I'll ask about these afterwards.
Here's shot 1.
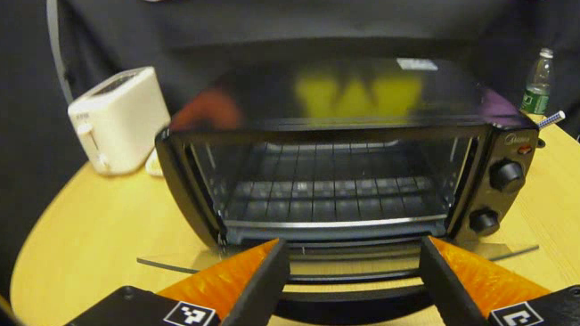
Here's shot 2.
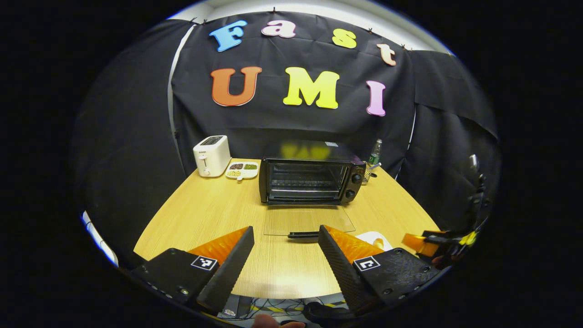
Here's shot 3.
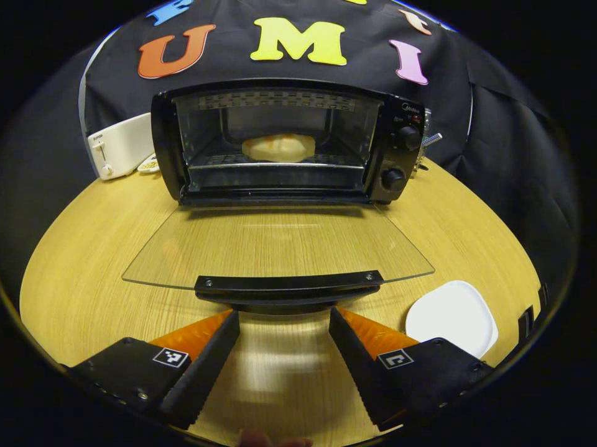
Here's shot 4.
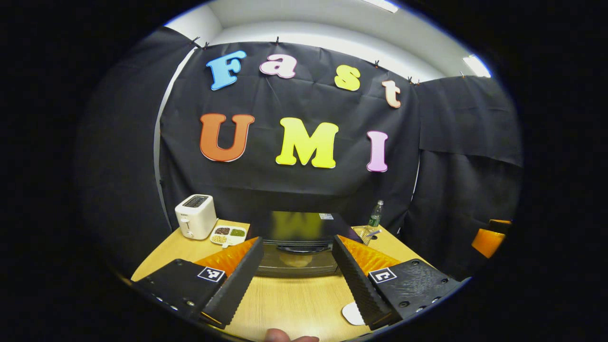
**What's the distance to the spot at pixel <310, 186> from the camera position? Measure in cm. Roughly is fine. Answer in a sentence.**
The spot at pixel <310, 186> appears at a camera distance of 82 cm.

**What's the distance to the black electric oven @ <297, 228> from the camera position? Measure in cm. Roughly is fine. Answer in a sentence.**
The black electric oven @ <297, 228> sits 40 cm from the camera.

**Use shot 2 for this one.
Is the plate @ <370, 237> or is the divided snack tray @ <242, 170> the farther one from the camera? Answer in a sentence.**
When the plate @ <370, 237> and the divided snack tray @ <242, 170> are compared by camera distance, the farther is the divided snack tray.

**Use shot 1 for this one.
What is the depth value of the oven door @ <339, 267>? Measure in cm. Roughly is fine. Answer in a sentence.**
The depth of the oven door @ <339, 267> is 28 cm.

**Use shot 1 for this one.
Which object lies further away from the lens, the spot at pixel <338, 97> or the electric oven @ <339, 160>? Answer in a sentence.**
From the camera's viewpoint, the farther of the spot at pixel <338, 97> and the electric oven @ <339, 160> is the electric oven @ <339, 160>.

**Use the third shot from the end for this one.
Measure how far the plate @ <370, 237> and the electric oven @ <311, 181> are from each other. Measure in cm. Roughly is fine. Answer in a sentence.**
A string stretched from the plate @ <370, 237> to the electric oven @ <311, 181> would measure 31 cm.

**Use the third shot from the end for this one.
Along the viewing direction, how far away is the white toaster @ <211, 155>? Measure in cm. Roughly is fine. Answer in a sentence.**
From where the picture was taken, the white toaster @ <211, 155> is about 52 cm away.

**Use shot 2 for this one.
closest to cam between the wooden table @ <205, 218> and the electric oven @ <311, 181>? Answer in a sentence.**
Of the two, the wooden table @ <205, 218> and the electric oven @ <311, 181>, the one nearest the camera is the wooden table.

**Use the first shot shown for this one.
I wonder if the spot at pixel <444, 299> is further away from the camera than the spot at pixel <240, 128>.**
No

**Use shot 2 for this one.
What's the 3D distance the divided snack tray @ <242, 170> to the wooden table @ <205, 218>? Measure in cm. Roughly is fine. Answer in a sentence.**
The vector from the divided snack tray @ <242, 170> to the wooden table @ <205, 218> has a length of 32 cm.

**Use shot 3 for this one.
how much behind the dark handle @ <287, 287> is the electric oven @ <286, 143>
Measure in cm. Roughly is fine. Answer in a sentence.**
The depth of the electric oven @ <286, 143> minus the depth of the dark handle @ <287, 287> comes out to 10 cm.

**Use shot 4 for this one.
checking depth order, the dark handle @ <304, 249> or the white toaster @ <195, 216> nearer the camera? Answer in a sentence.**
When the dark handle @ <304, 249> and the white toaster @ <195, 216> are compared by distance to the camera, the closer is the dark handle.

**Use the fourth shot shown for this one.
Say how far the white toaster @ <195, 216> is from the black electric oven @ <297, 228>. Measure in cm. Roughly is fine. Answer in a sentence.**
A straight line from the white toaster @ <195, 216> to the black electric oven @ <297, 228> would be 37 cm long.

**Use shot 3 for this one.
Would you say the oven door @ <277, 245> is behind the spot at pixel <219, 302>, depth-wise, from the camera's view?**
Yes

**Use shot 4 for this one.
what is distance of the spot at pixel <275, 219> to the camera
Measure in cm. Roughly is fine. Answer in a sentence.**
The scene depth at the spot at pixel <275, 219> is 44 cm.

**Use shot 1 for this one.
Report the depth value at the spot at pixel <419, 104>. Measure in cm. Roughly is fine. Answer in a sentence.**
The spot at pixel <419, 104> lies at roughly 20 cm from the camera.

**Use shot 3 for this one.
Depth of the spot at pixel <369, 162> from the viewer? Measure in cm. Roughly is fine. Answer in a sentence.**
The spot at pixel <369, 162> is at a depth of 24 cm.

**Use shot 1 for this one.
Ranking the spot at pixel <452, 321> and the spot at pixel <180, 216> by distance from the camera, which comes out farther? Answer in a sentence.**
Of the spot at pixel <452, 321> and the spot at pixel <180, 216>, the camera is farther from the spot at pixel <180, 216>.

